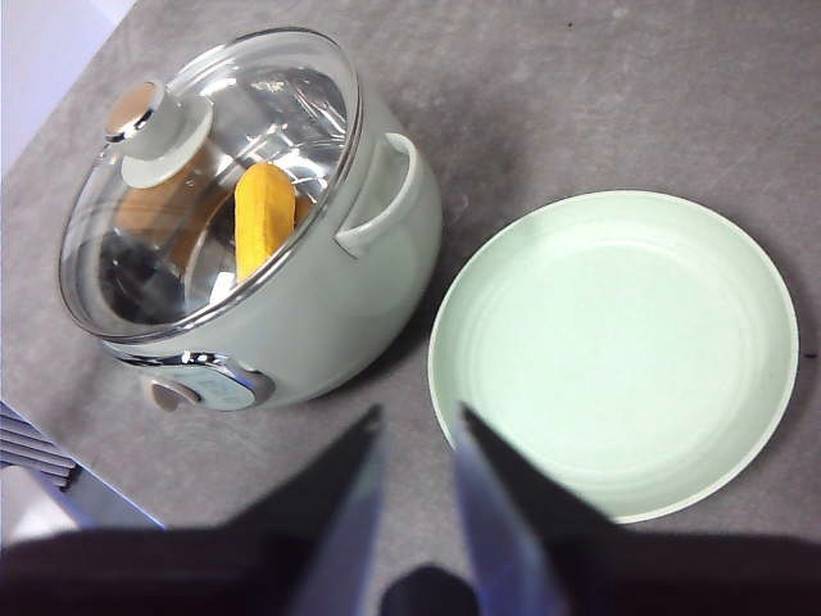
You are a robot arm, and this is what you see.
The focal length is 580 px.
- The location of the lid at [270, 96]: how do I move the yellow corn at [263, 193] there, using the camera's left/right, up/down and forward/back? I need it in metres. Roughly is fine.
= right: 0.00; up: 0.07; forward: 0.01
- To get to the yellow corn, must the plate at [617, 333] move right or left in the picture?
= left
- From what you can see on screen, is the yellow corn up or down from the plate at [617, 333]?
= up
- Determine whether a 0.089 m forward translation of the gripper leaves the fingertips short of the point level with the plate at [617, 333].
= yes
